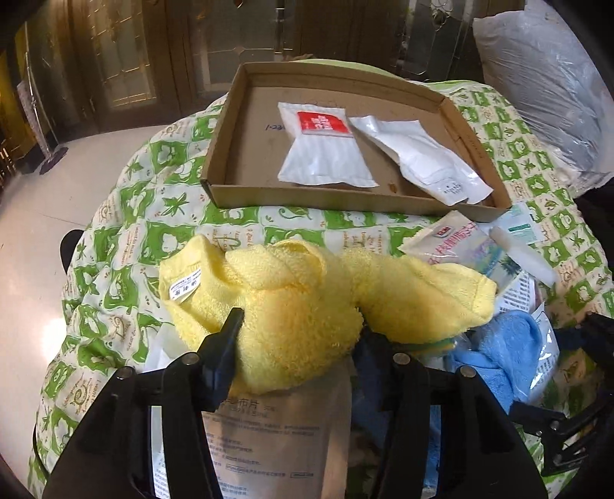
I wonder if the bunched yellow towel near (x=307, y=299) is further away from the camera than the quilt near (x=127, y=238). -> No
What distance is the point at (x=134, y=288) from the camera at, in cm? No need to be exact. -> The depth is 13 centimetres.
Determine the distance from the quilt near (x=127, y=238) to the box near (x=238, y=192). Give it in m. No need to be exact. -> My estimate is 0.10 metres.
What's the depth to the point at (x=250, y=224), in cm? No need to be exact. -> It's roughly 15 centimetres from the lens.
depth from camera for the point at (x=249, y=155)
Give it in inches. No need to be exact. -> The camera is 7 inches from the point at (x=249, y=155).
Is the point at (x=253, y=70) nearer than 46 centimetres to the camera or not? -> Yes
